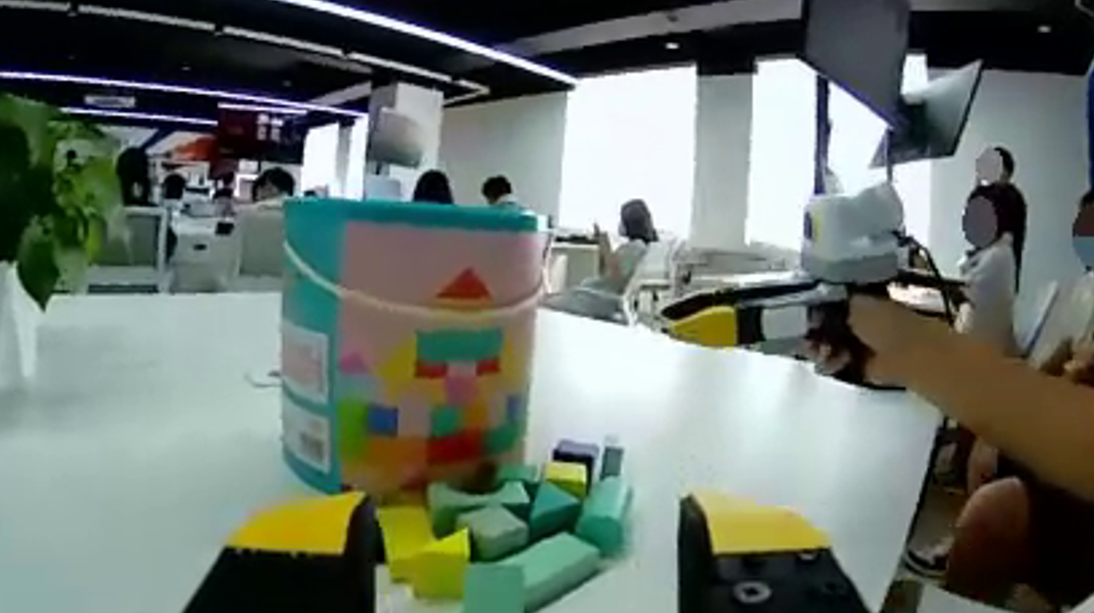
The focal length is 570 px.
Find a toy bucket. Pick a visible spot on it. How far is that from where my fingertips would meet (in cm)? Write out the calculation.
Where the fingertips would meet: pixel (501, 474), depth ≈ 12.4 cm
Toy bucket: pixel (407, 334), depth ≈ 33.9 cm
Ahead = object depth - fingertip depth = 33.9 - 12.4 = 21.5 cm
Right of the fingertips ≈ -6.2 cm
Down from the fingertips ≈ -0.2 cm
Distance = √(ahead² + right² + down²) = √(21.5² + (-6.2)² + (-0.2)²) = 22.4 cm
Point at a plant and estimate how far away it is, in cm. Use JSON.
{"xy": [41, 221], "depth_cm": 38.4}
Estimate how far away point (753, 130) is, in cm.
468.1
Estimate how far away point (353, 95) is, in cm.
624.1
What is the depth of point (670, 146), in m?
5.21
